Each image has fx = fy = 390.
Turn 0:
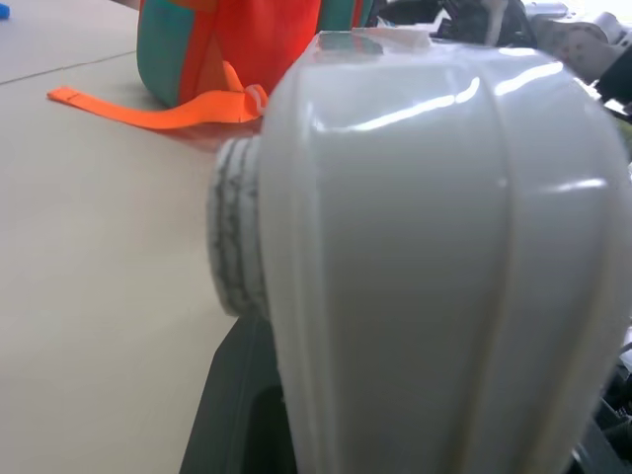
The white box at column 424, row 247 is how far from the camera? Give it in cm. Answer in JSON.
{"answer_cm": 4.7}
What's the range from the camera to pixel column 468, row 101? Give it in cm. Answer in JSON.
{"answer_cm": 5.2}
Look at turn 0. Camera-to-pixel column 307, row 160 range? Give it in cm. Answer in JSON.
{"answer_cm": 4.9}
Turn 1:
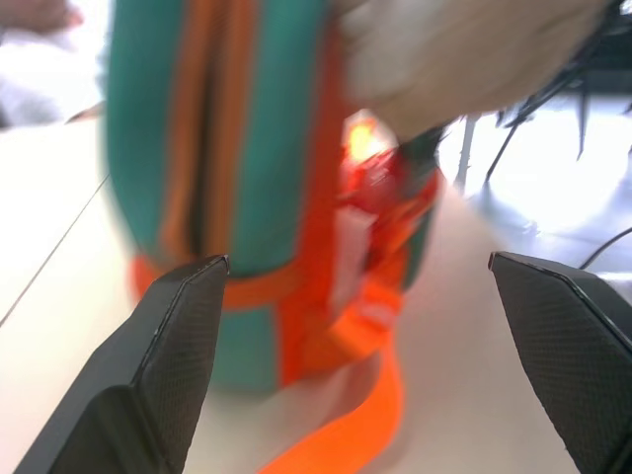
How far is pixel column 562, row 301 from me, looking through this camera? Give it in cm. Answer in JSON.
{"answer_cm": 7.4}
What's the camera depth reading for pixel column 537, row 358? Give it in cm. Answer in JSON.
{"answer_cm": 8.3}
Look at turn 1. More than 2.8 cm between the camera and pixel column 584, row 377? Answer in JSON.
{"answer": true}
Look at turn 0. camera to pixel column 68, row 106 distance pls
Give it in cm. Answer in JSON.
{"answer_cm": 30.2}
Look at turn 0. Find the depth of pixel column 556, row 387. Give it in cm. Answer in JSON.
{"answer_cm": 4.9}
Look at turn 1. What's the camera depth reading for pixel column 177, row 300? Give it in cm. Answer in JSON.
{"answer_cm": 7.0}
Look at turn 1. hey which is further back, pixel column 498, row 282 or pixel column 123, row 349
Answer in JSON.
{"answer": "pixel column 498, row 282"}
